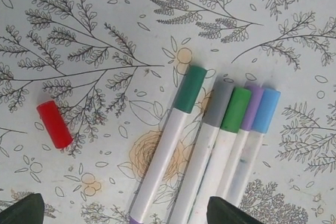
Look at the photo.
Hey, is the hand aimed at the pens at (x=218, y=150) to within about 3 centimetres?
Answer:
no
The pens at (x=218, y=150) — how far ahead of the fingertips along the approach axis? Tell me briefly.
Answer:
Something like 7.1 centimetres.
